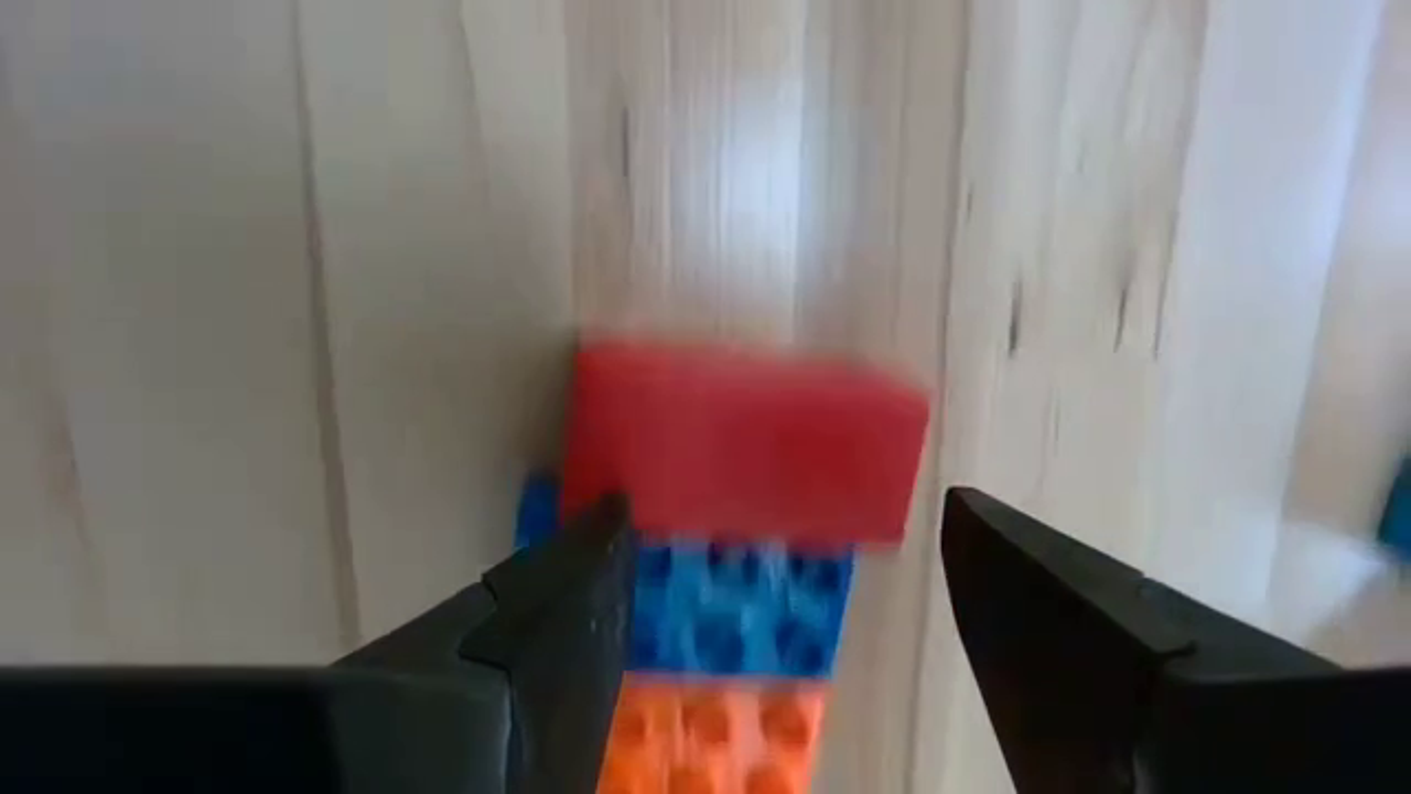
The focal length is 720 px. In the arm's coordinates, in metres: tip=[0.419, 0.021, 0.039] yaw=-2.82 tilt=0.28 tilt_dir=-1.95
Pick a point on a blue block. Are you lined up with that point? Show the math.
Blue block: pixel (739, 605)
Going straight down, the gripper lands at: (772, 505)
Offset right in the picture ≈ -0.003 m
Offset up in the picture ≈ -0.021 m
Picture right, in the arm's axes = (cos(yaw), sin(yaw)) = (cos(-2.82), sin(-2.82)) = (-0.949, -0.316)
Picture up, in the arm's axes = (-sin(yaw), cos(yaw)) = (0.316, -0.949)
Move = offset right * picture right + offset up * picture up = -0.003 * (-0.949, -0.316) + (-0.021) * (0.316, -0.949) = (-0.004, 0.021) m
Goal = tip + move = (0.419, 0.021) + (-0.004, 0.021) = (0.415, 0.042) m
Length of the move = sqrt((-0.004)^2 + 0.021^2) = 0.021 m
Lined up (within 0.02 m)? 0.021 >= 0.02, so no
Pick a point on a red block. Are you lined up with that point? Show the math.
Red block: pixel (746, 448)
Going straight down, the gripper lands at: (772, 505)
Offset right in the picture ≈ -0.004 m
Offset up in the picture ≈ 0.010 m
Picture right, in the arm's axes = (cos(yaw), sin(yaw)) = (cos(-2.82), sin(-2.82)) = (-0.949, -0.316)
Picture up, in the arm's axes = (-sin(yaw), cos(yaw)) = (0.316, -0.949)
Move = offset right * picture right + offset up * picture up = -0.004 * (-0.949, -0.316) + 0.010 * (0.316, -0.949) = (0.007, -0.008) m
Goal = tip + move = (0.419, 0.021) + (0.007, -0.008) = (0.426, 0.013) m
Length of the move = sqrt(0.007^2 + (-0.008)^2) = 0.011 m
Lined up (within 0.02 m)? 0.011 < 0.02, so yes
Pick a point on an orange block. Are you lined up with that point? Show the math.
Orange block: pixel (711, 739)
Going straight down, the gripper lands at: (772, 505)
Offset right in the picture ≈ -0.008 m
Offset up in the picture ≈ -0.049 m
Picture right, in the arm's axes = (cos(yaw), sin(yaw)) = (cos(-2.82), sin(-2.82)) = (-0.949, -0.316)
Picture up, in the arm's axes = (-sin(yaw), cos(yaw)) = (0.316, -0.949)
Move = offset right * picture right + offset up * picture up = -0.008 * (-0.949, -0.316) + (-0.049) * (0.316, -0.949) = (-0.008, 0.049) m
Goal = tip + move = (0.419, 0.021) + (-0.008, 0.049) = (0.411, 0.070) m
Length of the move = sqrt((-0.008)^2 + 0.049^2) = 0.050 m
Lined up (within 0.02 m)? 0.050 >= 0.02, so no
